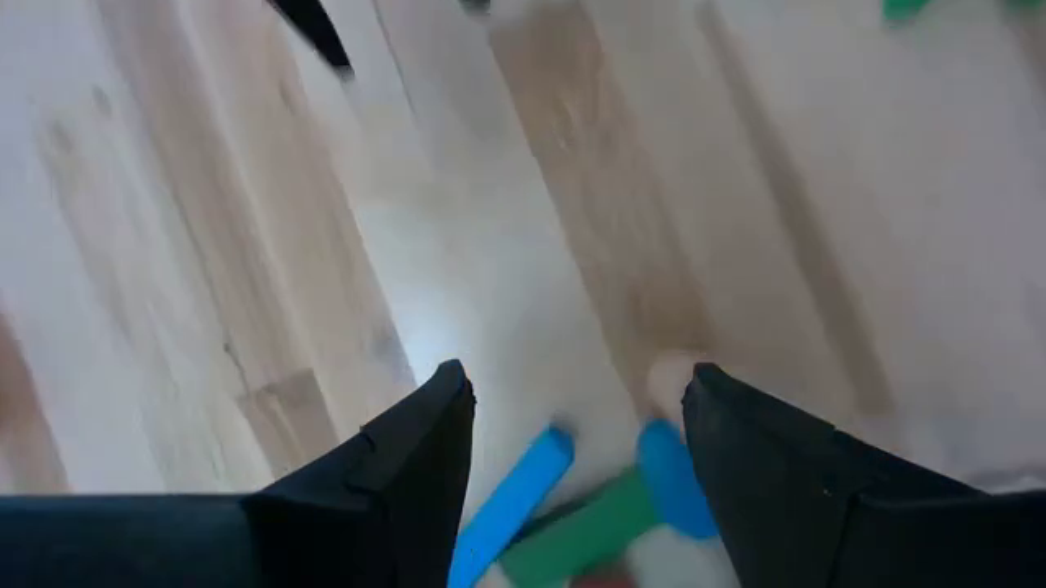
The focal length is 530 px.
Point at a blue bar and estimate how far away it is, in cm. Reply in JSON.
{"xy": [515, 500], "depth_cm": 21.2}
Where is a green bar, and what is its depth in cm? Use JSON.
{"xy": [589, 523], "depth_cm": 21.7}
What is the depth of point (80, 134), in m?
0.249
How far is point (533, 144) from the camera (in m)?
0.236
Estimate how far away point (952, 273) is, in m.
0.224
